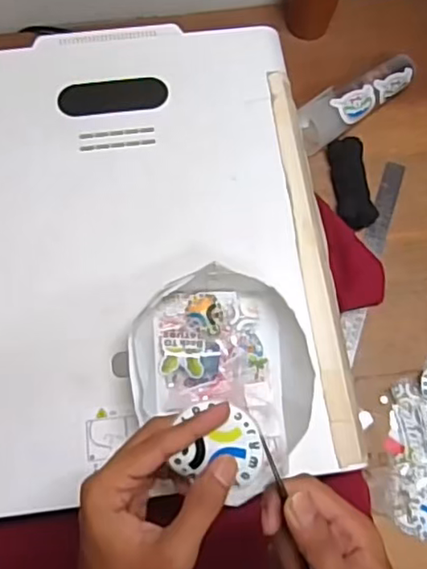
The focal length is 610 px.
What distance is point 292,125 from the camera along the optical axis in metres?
0.678

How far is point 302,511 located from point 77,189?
1.340 ft

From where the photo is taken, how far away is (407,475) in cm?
72.5

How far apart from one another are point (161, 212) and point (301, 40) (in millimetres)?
464

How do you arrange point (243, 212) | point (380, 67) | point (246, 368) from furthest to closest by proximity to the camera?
point (380, 67) → point (243, 212) → point (246, 368)

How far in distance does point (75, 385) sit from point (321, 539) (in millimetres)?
292

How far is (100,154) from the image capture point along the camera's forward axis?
0.654 meters

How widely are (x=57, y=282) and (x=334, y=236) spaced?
37.7 centimetres

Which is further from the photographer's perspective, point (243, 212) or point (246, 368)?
point (243, 212)

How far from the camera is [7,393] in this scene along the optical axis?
1.886ft

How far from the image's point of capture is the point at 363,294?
30.94 inches

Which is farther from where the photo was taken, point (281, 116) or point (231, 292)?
point (281, 116)

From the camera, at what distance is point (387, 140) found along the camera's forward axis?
85.9cm

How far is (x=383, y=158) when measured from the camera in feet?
2.806

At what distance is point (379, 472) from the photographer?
731 mm

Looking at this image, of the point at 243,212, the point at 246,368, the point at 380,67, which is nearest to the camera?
the point at 246,368

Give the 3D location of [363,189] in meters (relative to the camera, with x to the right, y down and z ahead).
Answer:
(0.200, -0.128, 0.821)

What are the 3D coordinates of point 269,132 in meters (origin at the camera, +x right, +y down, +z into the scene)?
(0.062, -0.167, 0.666)

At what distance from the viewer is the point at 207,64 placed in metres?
0.690

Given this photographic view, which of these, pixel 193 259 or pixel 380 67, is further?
pixel 380 67

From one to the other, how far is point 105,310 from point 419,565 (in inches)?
17.84

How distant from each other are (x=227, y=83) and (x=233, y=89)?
0.035 ft

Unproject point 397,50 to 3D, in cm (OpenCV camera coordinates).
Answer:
(27.9, -35.5, 92.1)
